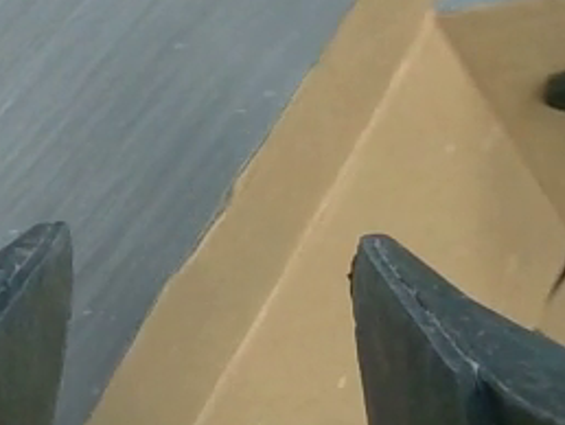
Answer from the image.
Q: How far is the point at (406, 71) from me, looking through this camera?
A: The distance from the camera to the point at (406, 71) is 279 mm.
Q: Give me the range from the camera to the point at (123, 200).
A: Seen from the camera, the point at (123, 200) lies at a depth of 497 mm.
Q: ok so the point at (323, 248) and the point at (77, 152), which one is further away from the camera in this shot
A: Comparing the point at (323, 248) with the point at (77, 152), the object at greater depth is the point at (77, 152).
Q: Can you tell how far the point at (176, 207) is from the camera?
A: Looking through the camera, the point at (176, 207) is about 501 mm away.
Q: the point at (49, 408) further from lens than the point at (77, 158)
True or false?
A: false
